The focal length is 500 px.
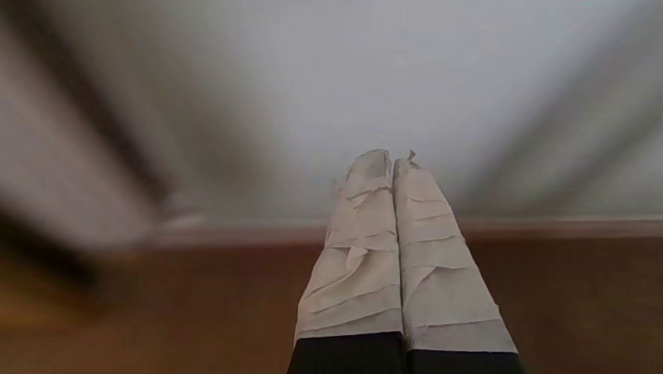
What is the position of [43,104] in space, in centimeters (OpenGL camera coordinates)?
(-25.0, 7.1, -43.0)

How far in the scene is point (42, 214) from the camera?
62.5cm

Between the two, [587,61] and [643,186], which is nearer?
[587,61]

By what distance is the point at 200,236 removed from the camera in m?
0.814

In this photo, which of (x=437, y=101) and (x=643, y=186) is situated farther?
(x=643, y=186)

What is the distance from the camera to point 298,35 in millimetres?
412

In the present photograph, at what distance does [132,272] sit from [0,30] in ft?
1.800

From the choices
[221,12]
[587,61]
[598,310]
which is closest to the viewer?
[221,12]

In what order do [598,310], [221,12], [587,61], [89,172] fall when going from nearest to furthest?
[221,12] → [587,61] → [89,172] → [598,310]

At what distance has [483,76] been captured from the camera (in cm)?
47.0

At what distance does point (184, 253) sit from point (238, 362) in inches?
8.11

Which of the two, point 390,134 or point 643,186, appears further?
point 643,186

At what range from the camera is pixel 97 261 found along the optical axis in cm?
79.8

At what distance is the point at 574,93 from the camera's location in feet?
1.646

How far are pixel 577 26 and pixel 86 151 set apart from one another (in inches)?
18.87

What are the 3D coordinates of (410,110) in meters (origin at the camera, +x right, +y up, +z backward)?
(0.083, 0.080, -0.518)

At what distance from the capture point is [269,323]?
811mm

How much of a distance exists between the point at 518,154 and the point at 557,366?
1.365 ft

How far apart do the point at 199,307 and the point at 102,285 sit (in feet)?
0.536

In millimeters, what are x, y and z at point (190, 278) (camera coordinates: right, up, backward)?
(-236, -153, -832)

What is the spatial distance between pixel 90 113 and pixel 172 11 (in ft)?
0.512

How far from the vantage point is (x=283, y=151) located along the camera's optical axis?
0.588 meters

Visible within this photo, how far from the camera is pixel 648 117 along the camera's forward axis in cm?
55.0
